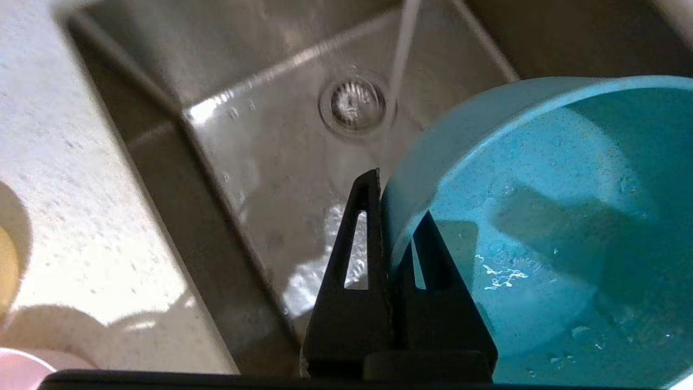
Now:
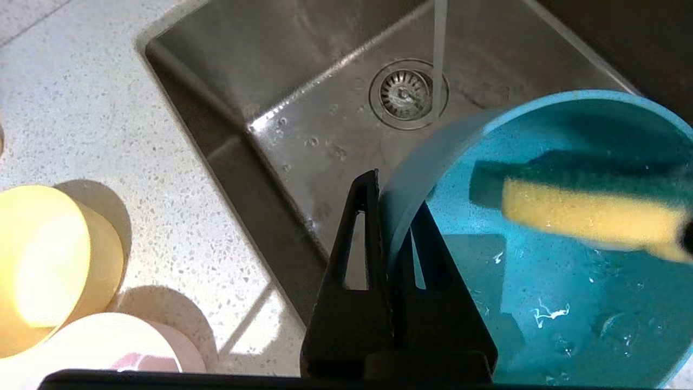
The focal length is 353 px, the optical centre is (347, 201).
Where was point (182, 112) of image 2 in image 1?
[109, 104]
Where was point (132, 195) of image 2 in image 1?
[37, 197]
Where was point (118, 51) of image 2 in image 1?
[28, 13]
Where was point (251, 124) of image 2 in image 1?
[189, 112]
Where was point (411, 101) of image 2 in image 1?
[360, 111]
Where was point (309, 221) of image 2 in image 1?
[242, 224]
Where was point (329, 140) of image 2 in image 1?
[273, 142]
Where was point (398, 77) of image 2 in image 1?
[350, 86]
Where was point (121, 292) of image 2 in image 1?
[12, 311]
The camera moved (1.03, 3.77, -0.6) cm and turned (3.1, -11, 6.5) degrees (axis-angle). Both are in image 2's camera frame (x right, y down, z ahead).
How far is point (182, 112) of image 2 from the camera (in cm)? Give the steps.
Match in image 1: (109, 104)
Lens distortion: small
Without the rotation = (109, 104) rotated by (-3.1, 11, -6.5) degrees = (192, 154)
Disparity in y = 154 - 112 = 42 px
Pixels from centre = 154 - 201 = -47 px
Depth = (focal length * move down - pixels from centre * move ahead) / disparity = (353 * 3.77 - (-47) * (-0.6)) / 42 = (1330.81 - 28.2) / 42 = 1302.61 / 42 = 31.0 cm
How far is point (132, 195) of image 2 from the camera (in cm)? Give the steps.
Match in image 1: (37, 197)
Lens distortion: small
Without the rotation = (37, 197) rotated by (-3.1, 11, -6.5) degrees = (142, 243)
Disparity in y = 243 - 195 = 48 px
Pixels from centre = 243 - 201 = 42 px
Depth = (focal length * move down - pixels from centre * move ahead) / disparity = (353 * 3.77 - 42 * (-0.6)) / 48 = (1330.81 - (-25.2)) / 48 = 1356.01 / 48 = 28.3 cm
